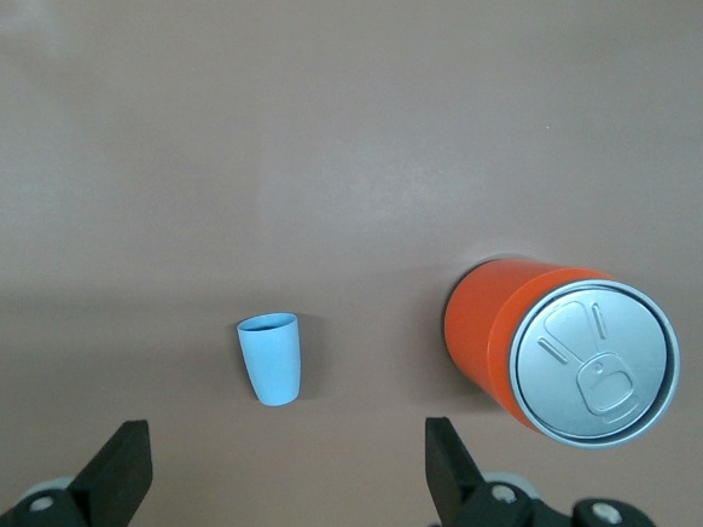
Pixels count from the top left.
Question: If the camera photo were rotated 360 degrees, which side of the grey lid would the light-blue cup appear on: left or right?
Answer: Left.

Question: If the photo were flipped horizontally, which side would the grey lid be on, right or left?
Answer: Left.

Question: Which word, right or left, makes 'the light-blue cup is not to the ___ of the gripper' true from the camera's view?
Answer: Right.

